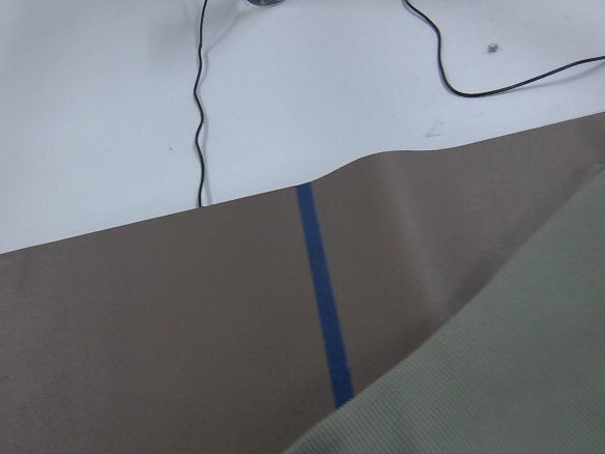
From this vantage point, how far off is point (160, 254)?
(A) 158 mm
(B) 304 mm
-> (B) 304 mm
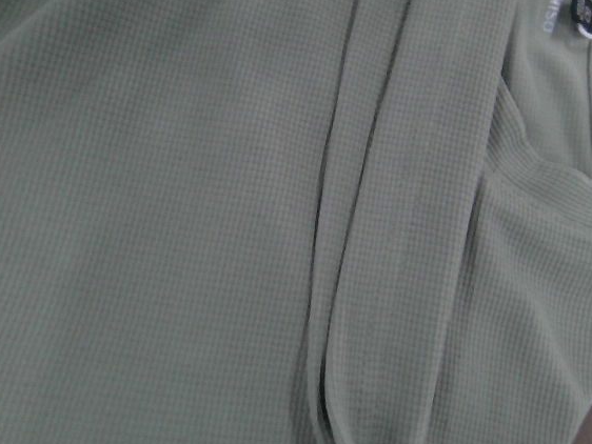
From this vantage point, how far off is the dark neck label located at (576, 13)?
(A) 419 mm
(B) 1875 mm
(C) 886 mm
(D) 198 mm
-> (D) 198 mm
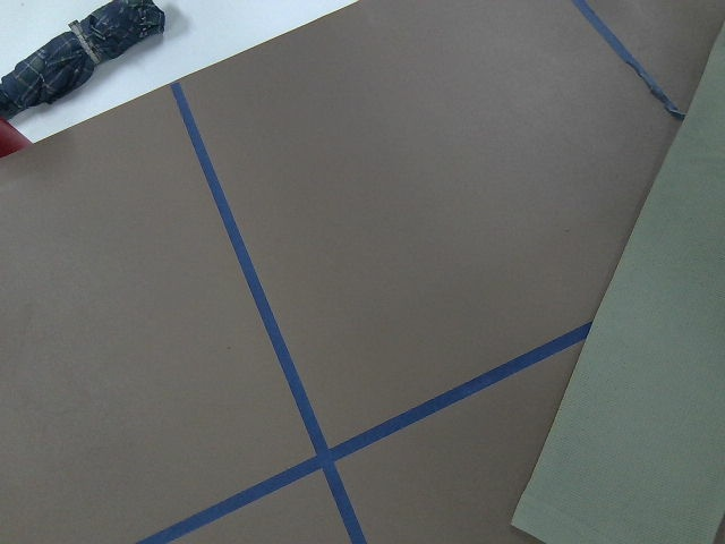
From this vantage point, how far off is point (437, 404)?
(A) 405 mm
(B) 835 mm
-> (A) 405 mm
